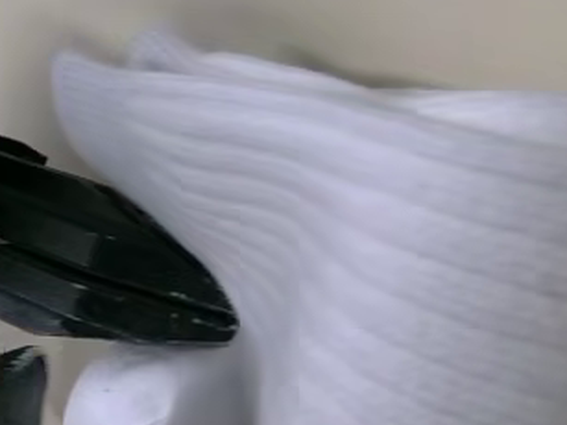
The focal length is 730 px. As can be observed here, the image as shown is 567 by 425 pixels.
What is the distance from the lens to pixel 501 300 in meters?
0.066

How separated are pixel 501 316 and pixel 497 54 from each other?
53mm

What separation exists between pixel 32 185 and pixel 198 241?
4.3 cm

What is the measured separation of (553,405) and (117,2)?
169 mm

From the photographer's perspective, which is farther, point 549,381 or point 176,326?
point 176,326

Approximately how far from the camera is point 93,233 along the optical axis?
0.126m

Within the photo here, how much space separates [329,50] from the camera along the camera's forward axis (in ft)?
0.437

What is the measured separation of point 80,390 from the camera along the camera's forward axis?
131 mm

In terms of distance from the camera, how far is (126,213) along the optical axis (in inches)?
5.11

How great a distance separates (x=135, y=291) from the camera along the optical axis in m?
0.125

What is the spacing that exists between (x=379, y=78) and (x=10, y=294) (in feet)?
0.257

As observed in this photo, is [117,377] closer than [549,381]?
No

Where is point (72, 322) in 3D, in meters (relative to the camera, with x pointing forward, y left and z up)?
(0.128, 0.039, -0.020)

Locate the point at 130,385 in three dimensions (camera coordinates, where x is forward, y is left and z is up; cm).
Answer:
(12.3, 2.7, -3.0)

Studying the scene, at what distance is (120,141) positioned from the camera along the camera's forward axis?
0.123 meters

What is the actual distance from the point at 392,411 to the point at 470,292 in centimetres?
1.3

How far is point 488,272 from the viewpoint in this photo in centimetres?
6.6

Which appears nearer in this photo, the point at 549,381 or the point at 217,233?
the point at 549,381

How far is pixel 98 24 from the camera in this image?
0.208 m

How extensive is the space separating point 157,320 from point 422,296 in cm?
6.7

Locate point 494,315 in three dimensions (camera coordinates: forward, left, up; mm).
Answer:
(66, -18, -9)
